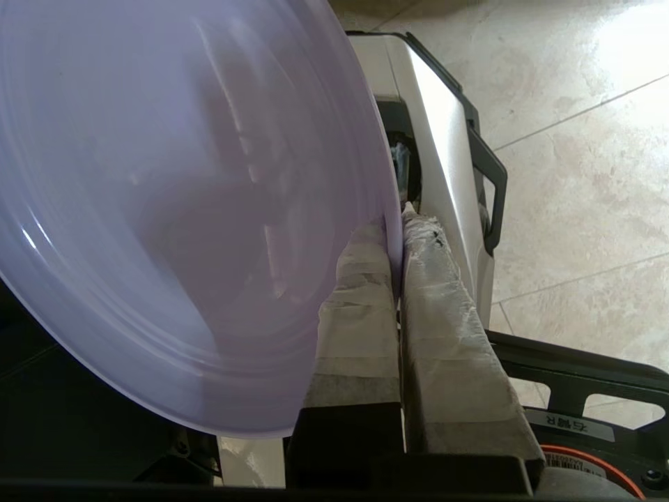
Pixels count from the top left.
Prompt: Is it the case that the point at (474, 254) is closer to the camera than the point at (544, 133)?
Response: yes

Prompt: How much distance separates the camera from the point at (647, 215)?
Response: 0.823 m

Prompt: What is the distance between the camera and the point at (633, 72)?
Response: 0.749 m

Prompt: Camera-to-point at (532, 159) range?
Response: 0.870 m

